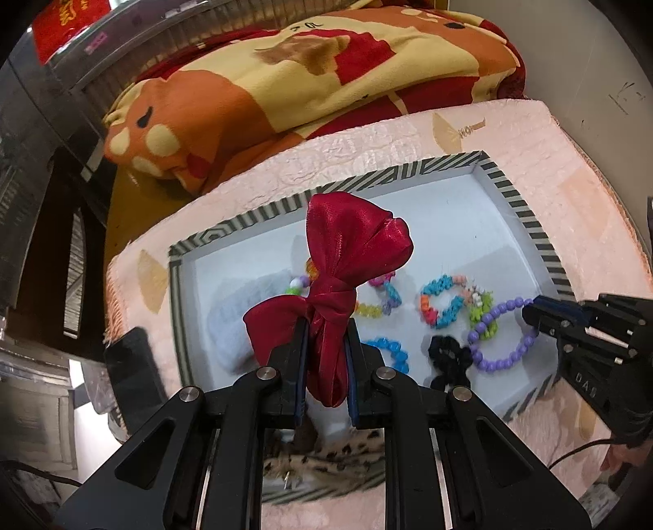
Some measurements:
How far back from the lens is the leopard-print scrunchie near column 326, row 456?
Roughly 0.132m from the viewpoint.
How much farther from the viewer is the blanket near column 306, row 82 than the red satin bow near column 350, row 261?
0.098m behind.
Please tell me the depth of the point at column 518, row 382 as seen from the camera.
Its depth is about 0.152m.
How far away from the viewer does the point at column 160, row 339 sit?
I'd estimate 0.201m.
